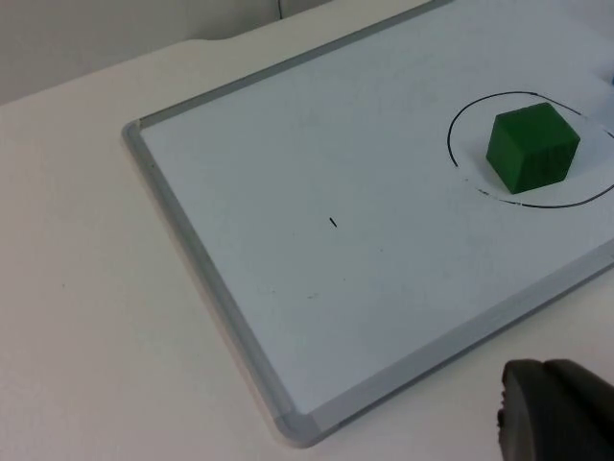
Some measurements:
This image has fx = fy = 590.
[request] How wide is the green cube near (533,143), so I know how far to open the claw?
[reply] 0.07 m
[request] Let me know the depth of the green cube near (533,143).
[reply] 0.48 m
